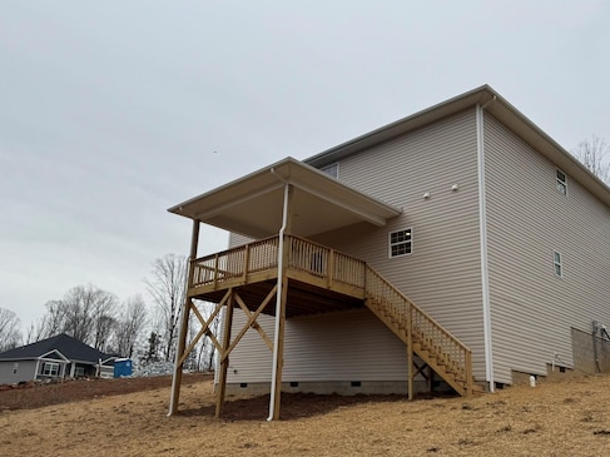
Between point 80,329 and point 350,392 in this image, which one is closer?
point 350,392

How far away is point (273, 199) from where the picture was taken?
46.7 feet

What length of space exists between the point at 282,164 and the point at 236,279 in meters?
3.31

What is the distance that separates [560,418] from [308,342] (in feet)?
29.9

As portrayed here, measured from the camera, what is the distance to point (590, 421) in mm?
7796

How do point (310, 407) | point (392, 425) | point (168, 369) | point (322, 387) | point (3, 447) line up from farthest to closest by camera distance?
point (168, 369) > point (322, 387) > point (310, 407) > point (3, 447) > point (392, 425)

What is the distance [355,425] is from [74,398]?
585 inches

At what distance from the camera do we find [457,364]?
12.1 meters

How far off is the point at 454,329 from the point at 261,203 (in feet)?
20.3

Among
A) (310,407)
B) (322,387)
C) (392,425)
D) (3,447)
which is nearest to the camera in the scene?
(392,425)

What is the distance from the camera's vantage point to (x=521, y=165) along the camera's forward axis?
15.6 meters

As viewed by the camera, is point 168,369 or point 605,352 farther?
point 168,369

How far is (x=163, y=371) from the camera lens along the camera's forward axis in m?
35.9

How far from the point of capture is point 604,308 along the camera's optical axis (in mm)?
18386

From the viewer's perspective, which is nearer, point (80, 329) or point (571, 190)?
point (571, 190)

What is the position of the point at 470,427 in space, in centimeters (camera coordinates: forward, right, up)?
(827, 269, -324)

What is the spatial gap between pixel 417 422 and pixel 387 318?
4365 millimetres

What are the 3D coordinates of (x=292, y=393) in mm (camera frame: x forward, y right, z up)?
(15986, -393, -5202)

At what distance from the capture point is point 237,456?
8109 millimetres

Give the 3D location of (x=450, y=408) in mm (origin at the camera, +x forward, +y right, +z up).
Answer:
(10239, 2925, -3633)

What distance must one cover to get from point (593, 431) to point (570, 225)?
11825 millimetres

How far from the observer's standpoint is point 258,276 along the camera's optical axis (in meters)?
12.8

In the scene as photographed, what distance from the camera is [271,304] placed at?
50.8ft
